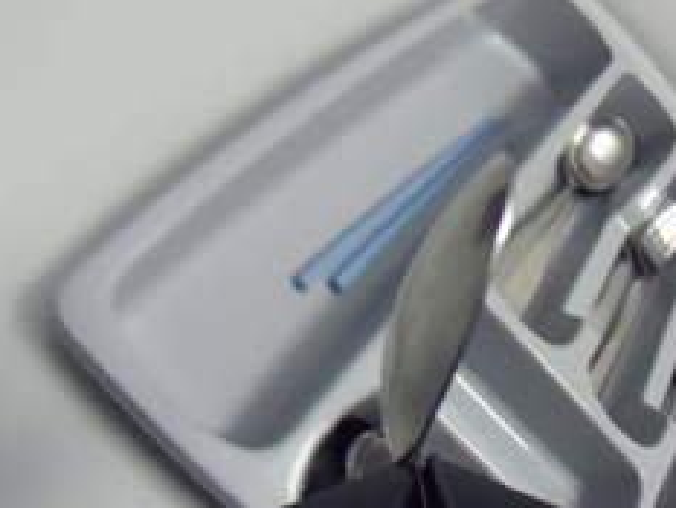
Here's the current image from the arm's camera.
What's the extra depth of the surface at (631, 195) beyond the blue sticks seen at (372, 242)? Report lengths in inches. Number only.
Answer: 2.8
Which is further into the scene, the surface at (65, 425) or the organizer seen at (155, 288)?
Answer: organizer seen at (155, 288)
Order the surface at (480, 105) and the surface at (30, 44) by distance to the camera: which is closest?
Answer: surface at (30, 44)
